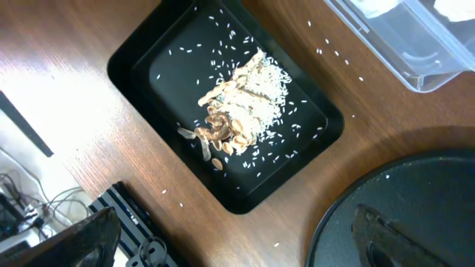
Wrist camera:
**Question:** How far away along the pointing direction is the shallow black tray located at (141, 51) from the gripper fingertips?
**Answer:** 28.3 cm from the fingertips.

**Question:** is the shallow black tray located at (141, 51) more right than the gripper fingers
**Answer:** No

